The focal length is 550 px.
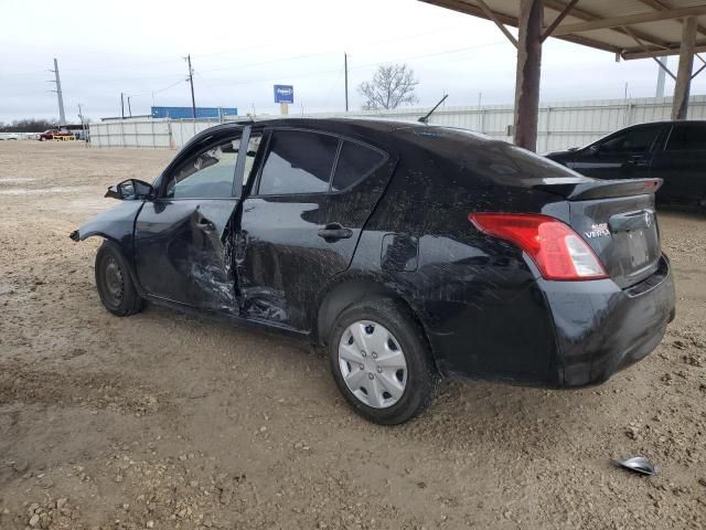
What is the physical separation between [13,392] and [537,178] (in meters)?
3.33

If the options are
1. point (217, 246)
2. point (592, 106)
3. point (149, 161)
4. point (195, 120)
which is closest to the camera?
point (217, 246)

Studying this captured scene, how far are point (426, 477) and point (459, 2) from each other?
891 centimetres

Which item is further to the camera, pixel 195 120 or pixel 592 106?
pixel 195 120

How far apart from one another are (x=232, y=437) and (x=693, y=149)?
335 inches

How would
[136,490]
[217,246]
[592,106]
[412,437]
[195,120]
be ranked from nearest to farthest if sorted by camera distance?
[136,490] < [412,437] < [217,246] < [592,106] < [195,120]

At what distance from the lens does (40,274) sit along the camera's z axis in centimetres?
619

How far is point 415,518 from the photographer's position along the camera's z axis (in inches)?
90.7

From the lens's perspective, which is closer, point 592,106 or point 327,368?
point 327,368

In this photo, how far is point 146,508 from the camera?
2.35m

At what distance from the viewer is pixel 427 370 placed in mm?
2736

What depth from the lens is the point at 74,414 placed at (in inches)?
123

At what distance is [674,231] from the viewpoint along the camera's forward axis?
797 centimetres

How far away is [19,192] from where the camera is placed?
14.4 meters

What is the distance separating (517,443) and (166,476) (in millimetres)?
1733

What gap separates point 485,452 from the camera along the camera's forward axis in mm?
2762

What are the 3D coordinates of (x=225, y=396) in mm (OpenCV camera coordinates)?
(-771, 798, 3350)

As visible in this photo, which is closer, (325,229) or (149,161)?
(325,229)

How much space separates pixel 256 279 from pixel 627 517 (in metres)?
2.28

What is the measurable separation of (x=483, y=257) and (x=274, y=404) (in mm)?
1553

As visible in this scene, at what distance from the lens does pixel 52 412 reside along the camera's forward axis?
3176mm

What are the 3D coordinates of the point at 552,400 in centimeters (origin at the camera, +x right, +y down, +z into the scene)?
(117, 79, 324)

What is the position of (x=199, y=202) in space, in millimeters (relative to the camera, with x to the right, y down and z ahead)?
(-1054, -427, 3791)
